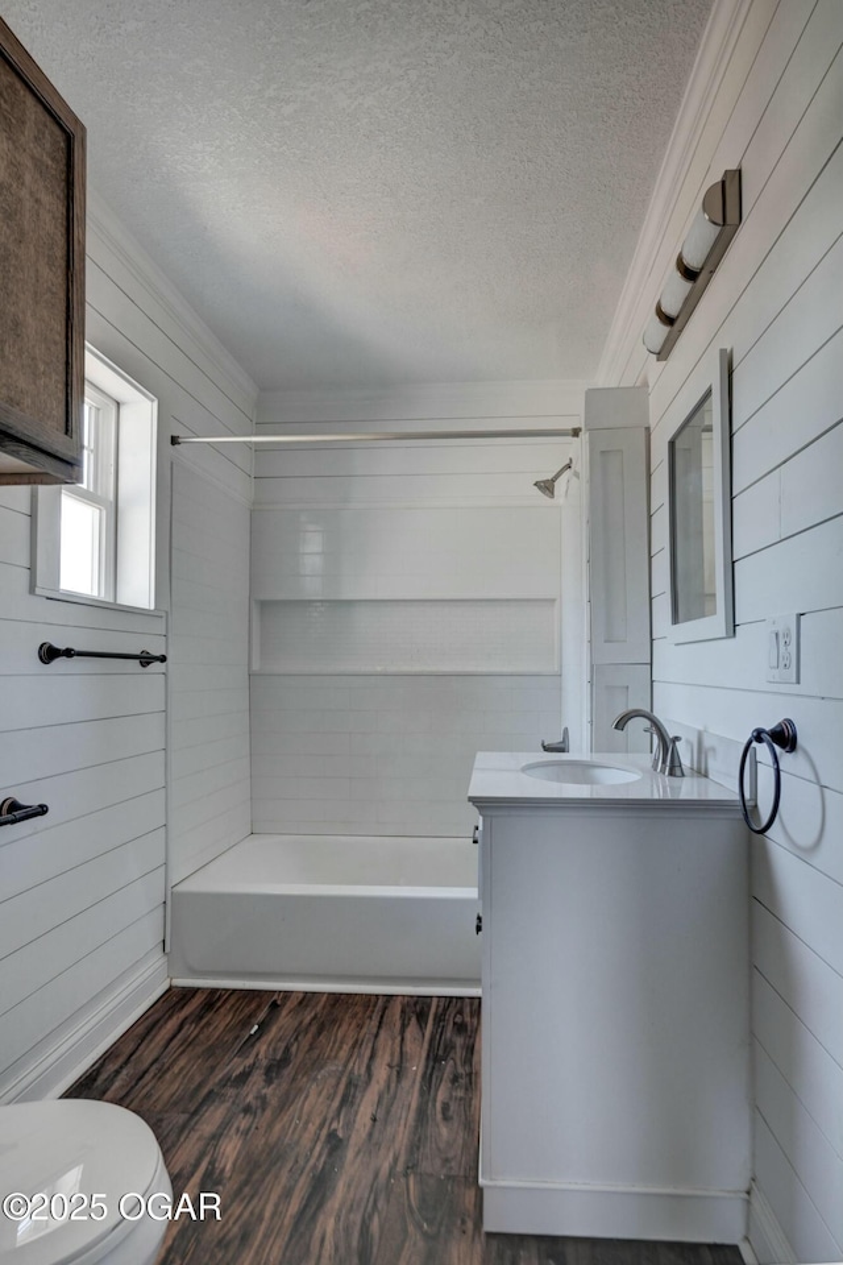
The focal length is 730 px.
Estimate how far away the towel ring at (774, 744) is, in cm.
128.5
